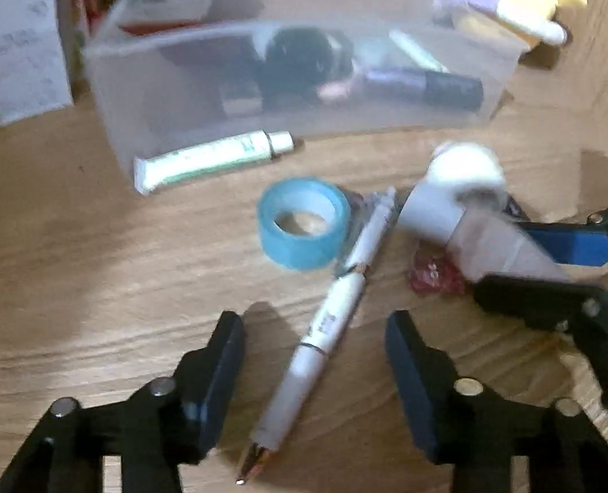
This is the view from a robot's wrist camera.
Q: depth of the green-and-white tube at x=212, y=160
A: Relative to the camera, the green-and-white tube at x=212, y=160 sits at a depth of 0.170 metres.
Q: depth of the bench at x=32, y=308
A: Relative to the camera, the bench at x=32, y=308 sits at a depth of 0.126 metres.
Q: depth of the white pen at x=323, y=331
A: Relative to the camera, the white pen at x=323, y=331 sits at a depth of 0.122 metres.
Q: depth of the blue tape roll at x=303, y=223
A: Relative to the camera, the blue tape roll at x=303, y=223 sits at a depth of 0.164 metres.
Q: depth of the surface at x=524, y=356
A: Relative to the camera, the surface at x=524, y=356 sits at a depth of 0.127 metres.
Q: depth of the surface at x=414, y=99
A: Relative to the camera, the surface at x=414, y=99 sits at a depth of 0.193 metres.
